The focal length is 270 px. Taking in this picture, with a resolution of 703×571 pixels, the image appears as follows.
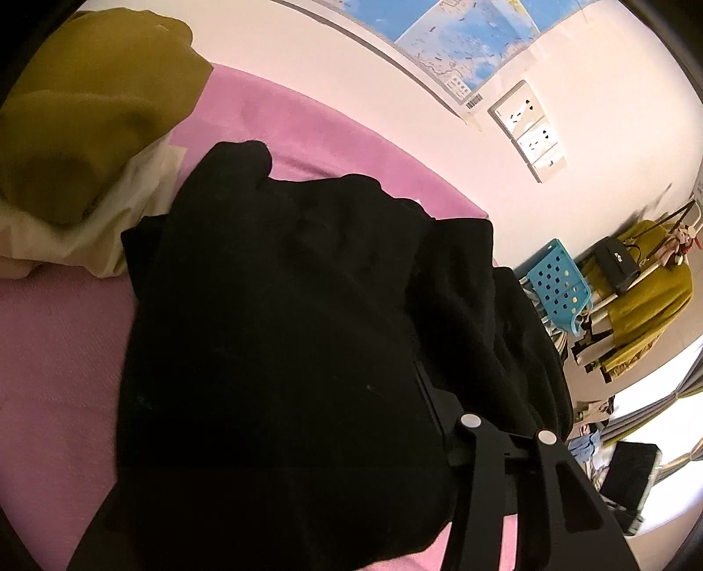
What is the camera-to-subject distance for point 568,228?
2.007 ft

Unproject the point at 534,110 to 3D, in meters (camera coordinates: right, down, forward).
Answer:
(0.303, -0.317, 0.287)

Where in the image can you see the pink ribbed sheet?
(53, 352)

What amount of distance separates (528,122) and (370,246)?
1.379ft

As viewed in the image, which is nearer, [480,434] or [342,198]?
[480,434]

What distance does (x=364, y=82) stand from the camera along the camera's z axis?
254mm

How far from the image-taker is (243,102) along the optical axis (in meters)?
0.228

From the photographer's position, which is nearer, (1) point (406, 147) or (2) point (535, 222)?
(1) point (406, 147)

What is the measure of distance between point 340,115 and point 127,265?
0.993ft

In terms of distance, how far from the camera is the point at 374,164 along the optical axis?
13.73 inches

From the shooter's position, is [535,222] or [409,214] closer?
[409,214]

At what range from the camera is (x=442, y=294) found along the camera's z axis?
15.7cm

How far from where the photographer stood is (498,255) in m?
0.673

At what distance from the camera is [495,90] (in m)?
0.263

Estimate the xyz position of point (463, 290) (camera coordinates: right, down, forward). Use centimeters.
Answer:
(7.1, -0.7, 16.4)

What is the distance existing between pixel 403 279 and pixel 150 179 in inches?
6.32

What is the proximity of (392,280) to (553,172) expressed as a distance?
0.551m

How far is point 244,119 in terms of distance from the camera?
0.242 meters
